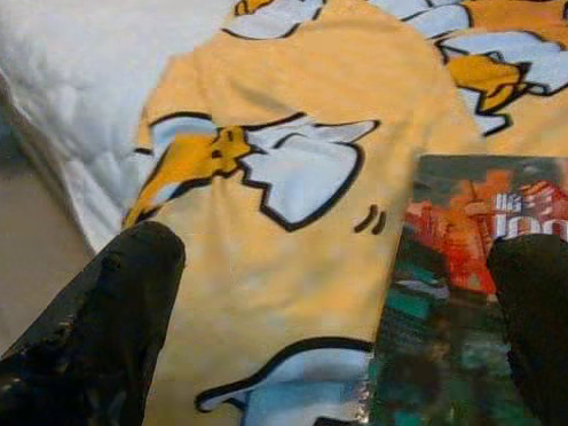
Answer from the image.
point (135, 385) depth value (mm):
75
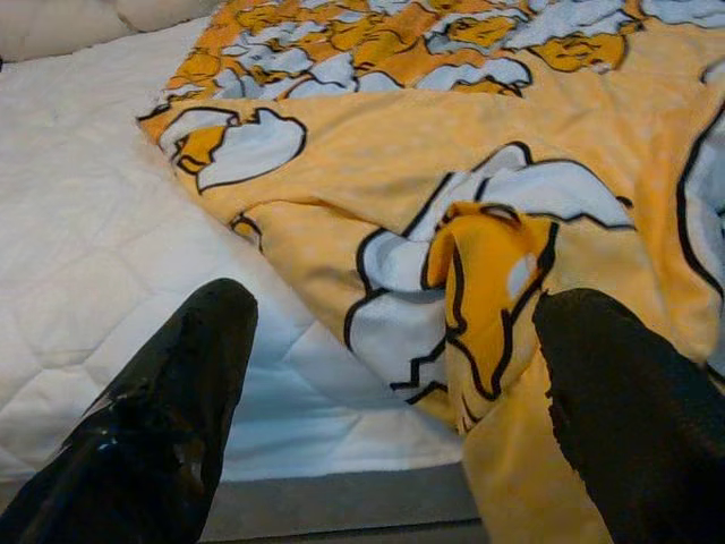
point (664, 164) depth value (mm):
326
